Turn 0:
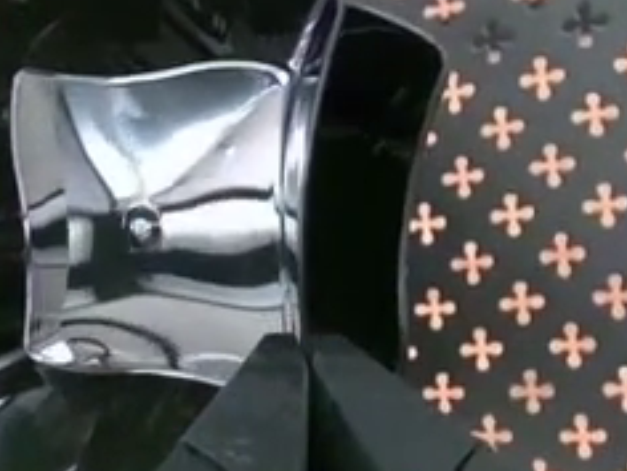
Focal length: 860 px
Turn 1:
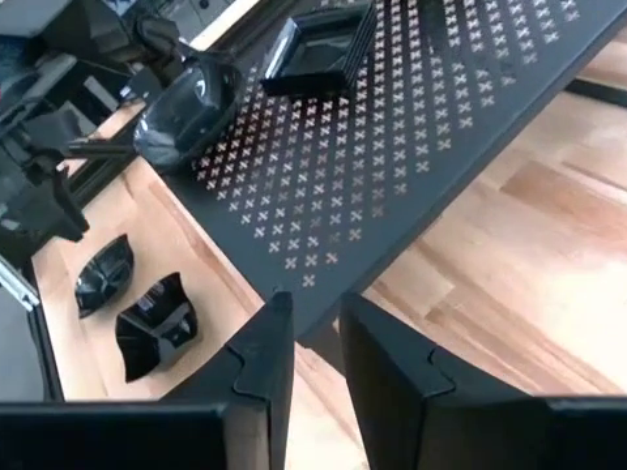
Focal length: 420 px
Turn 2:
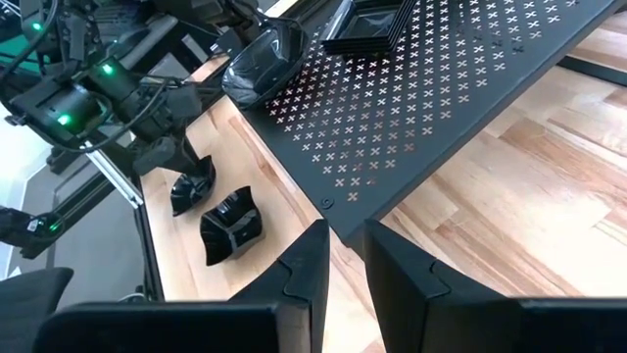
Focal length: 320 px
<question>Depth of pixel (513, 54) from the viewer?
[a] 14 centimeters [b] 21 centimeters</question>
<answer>[b] 21 centimeters</answer>
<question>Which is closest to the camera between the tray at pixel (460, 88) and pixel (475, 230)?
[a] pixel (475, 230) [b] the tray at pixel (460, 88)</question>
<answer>[b] the tray at pixel (460, 88)</answer>
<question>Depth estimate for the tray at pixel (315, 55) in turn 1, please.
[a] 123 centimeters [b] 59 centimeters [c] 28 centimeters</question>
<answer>[c] 28 centimeters</answer>
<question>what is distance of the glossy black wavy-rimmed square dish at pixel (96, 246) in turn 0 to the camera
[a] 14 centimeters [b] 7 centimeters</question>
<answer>[a] 14 centimeters</answer>
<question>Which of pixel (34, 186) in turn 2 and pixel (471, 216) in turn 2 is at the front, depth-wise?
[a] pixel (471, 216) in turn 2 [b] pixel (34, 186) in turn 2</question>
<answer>[a] pixel (471, 216) in turn 2</answer>
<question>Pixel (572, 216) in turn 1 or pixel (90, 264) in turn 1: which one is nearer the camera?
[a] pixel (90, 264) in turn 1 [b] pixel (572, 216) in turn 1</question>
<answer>[b] pixel (572, 216) in turn 1</answer>
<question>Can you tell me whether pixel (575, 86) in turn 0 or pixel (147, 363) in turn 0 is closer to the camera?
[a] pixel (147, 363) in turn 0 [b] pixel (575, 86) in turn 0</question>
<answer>[a] pixel (147, 363) in turn 0</answer>
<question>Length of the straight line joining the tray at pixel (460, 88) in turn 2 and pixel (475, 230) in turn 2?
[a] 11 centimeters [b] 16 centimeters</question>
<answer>[b] 16 centimeters</answer>
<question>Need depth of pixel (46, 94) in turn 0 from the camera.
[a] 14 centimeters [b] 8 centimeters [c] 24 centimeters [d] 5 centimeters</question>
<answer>[a] 14 centimeters</answer>
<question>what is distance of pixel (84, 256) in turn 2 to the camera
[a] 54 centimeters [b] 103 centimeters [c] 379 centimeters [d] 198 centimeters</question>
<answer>[d] 198 centimeters</answer>
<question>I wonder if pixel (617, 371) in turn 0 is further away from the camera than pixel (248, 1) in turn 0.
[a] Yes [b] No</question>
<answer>[a] Yes</answer>
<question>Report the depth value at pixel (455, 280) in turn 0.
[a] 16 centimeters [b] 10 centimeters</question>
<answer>[a] 16 centimeters</answer>
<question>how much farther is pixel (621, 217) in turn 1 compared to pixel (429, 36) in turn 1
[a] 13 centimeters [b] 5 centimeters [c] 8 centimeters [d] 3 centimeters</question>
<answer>[b] 5 centimeters</answer>
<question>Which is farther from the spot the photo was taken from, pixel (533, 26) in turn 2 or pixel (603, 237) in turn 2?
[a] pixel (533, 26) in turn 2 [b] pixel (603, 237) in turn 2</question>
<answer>[b] pixel (603, 237) in turn 2</answer>
